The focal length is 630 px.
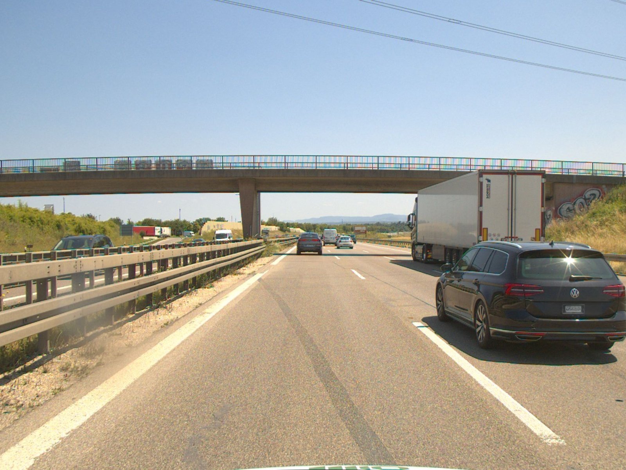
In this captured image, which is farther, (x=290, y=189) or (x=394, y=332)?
(x=290, y=189)

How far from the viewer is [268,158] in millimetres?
48659

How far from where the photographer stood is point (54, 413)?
18.2 ft

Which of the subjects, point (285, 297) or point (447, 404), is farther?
point (285, 297)

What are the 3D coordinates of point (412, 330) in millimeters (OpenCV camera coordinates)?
(1664, 1516, 10534)

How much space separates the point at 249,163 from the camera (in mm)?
48711

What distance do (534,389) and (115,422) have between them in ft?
13.7

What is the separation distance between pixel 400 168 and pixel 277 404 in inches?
1917

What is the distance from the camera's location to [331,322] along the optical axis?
11.5 meters

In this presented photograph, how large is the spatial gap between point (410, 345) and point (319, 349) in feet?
4.48

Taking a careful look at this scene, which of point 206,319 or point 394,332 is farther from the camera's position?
point 206,319

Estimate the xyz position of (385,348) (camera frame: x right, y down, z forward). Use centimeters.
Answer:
(102, 152, 891)

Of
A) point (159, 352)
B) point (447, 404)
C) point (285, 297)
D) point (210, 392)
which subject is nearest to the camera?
point (447, 404)

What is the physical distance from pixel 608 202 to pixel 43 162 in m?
42.5

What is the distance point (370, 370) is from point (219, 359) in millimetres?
1926

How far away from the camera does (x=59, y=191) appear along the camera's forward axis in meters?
49.6

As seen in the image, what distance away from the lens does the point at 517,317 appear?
24.0 feet

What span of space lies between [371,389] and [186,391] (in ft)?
6.13

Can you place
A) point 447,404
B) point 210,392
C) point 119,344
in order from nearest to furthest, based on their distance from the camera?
1. point 447,404
2. point 210,392
3. point 119,344

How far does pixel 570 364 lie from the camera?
640cm

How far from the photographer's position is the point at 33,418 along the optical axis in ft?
18.0

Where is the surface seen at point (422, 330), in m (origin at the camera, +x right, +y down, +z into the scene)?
(1.83, 1.51, 10.50)

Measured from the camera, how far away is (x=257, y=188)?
4973 cm
